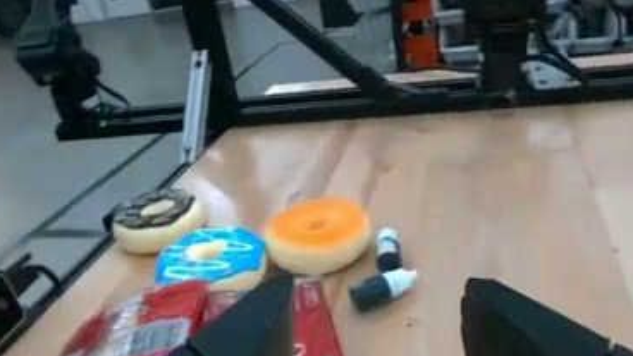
(1) What left-right shift would put the TCP in line with the small bottle at x=379, y=289 (centimeters)?
Solution: Best guess: 2.6 cm to the right.
(2) How far from the camera would you say the small bottle at x=379, y=289 is (centimeters)?
Solution: It's roughly 36.7 cm from the lens.
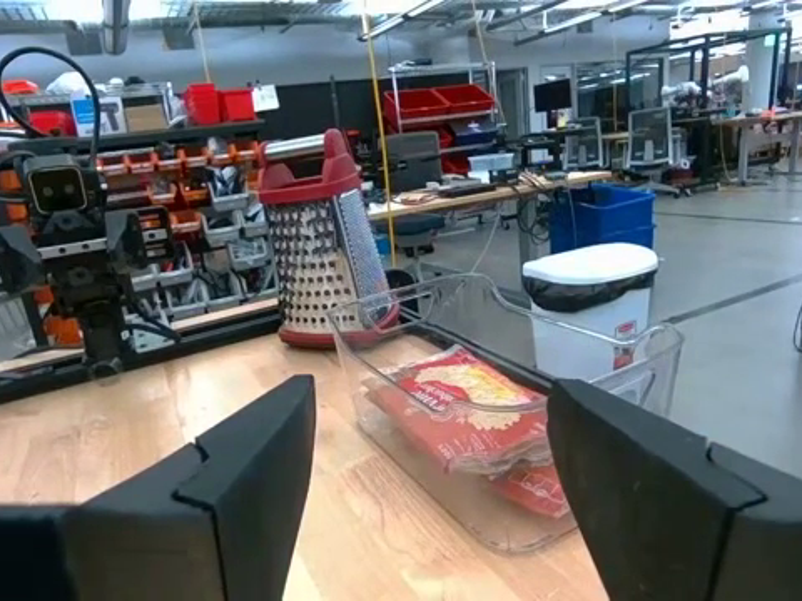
(3) What left-right shift would put the TCP in line with the red packet at x=477, y=439 (centimeters)?
Solution: Best guess: 5.7 cm to the right.
(4) How far from the camera would you say the red packet at x=477, y=439 is (centimeters)?
Solution: It's roughly 37.1 cm from the lens.
